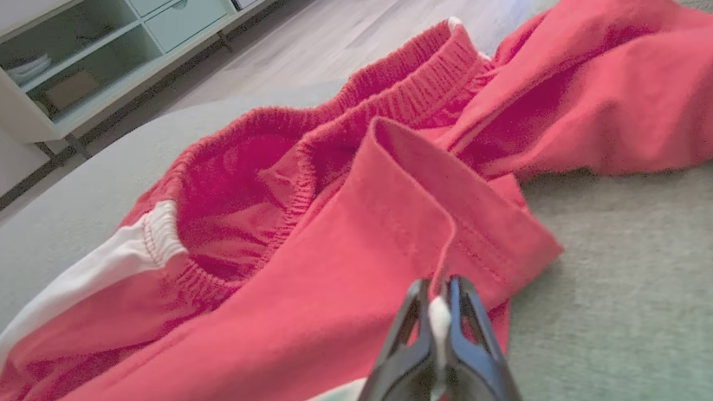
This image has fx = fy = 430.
Question: Camera distance of the spot at pixel [521, 108]?
(A) 0.152 metres
(B) 0.310 metres
Answer: (A) 0.152 metres

Question: So how far away from us is the spot at pixel [333, 179] in this picture?
(A) 0.174 metres
(B) 0.113 metres
Answer: (A) 0.174 metres

Question: does the spot at pixel [647, 77] sit closer to the lens than the spot at pixel [695, 301] does
(A) No
(B) Yes
Answer: (A) No

Question: Find the depth of the spot at pixel [554, 255].
(A) 0.201 metres
(B) 0.114 metres
Answer: (B) 0.114 metres

Question: Give me the range from the camera to the spot at pixel [226, 389].
(A) 0.312 metres
(B) 0.068 metres
(C) 0.113 metres
(D) 0.187 metres
Answer: (C) 0.113 metres

Question: The spot at pixel [695, 301] to the spot at pixel [708, 136], how far?
(A) 0.057 metres
(B) 0.093 metres
Answer: (A) 0.057 metres

